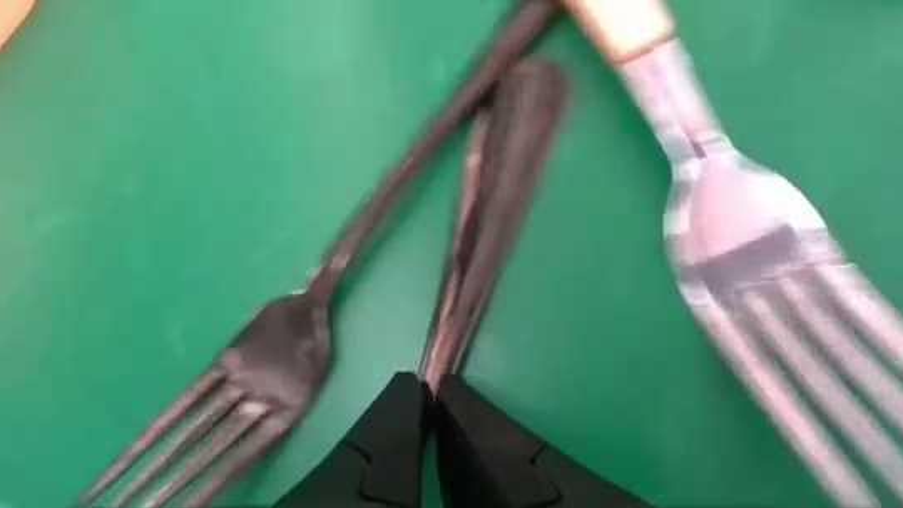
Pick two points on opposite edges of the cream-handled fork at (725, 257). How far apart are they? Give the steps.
Real size ≈ 2.8 cm
Opposite edges: (681, 292), (805, 198)
Apparent size = √((805 - 681)² + (292 - 198)²) = 156 px
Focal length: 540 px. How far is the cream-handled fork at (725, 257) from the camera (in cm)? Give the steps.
Distance = focal length × real size / apparent size = 540 × 2.8 / 156 = 9.7 cm
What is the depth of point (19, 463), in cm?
14.2
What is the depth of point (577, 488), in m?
0.06
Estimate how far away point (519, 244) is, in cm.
11.7
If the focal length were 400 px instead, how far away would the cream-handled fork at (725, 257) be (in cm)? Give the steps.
Distance = focal length × real size / apparent size = 400 × 2.8 / 156 = 7.2 cm
